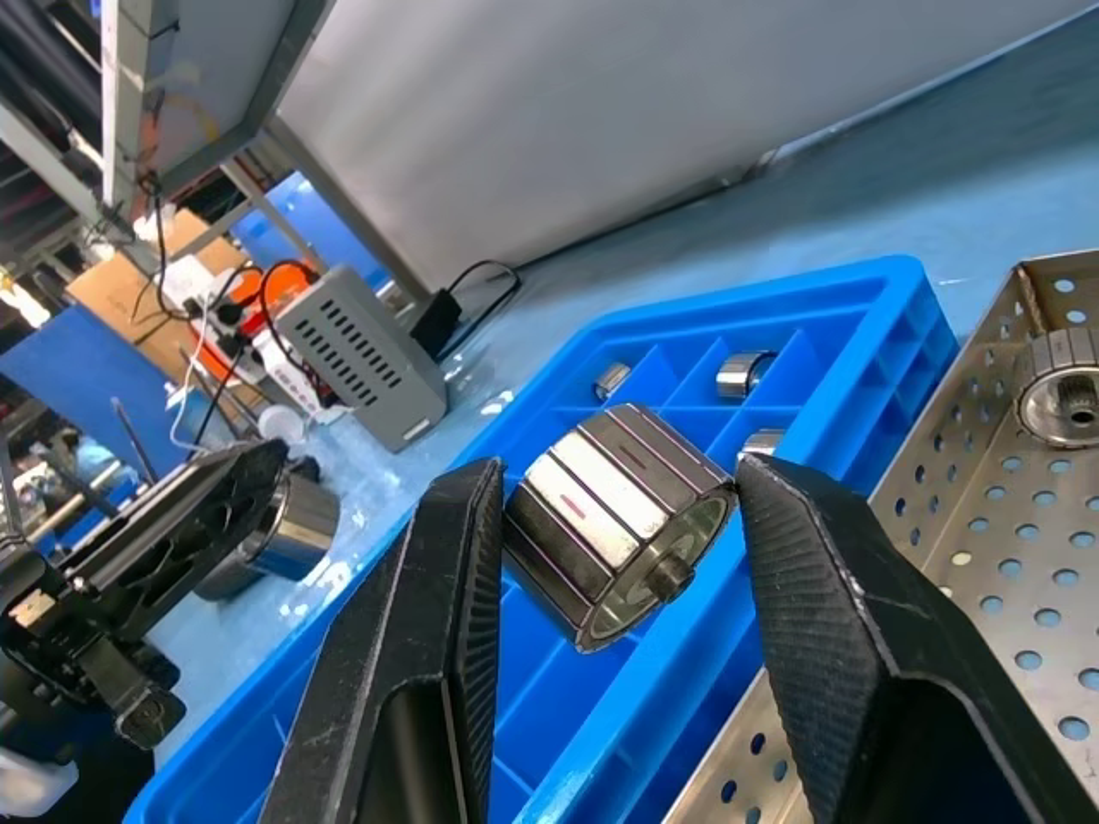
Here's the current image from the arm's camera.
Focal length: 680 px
Prompt: Along the viewing direction, how far away is the metal roller seen at (612, 519), in meters?
Response: 0.101 metres

Prompt: What does the metal roller seen at (612, 519) measure across, in meters?
Response: 0.034 metres

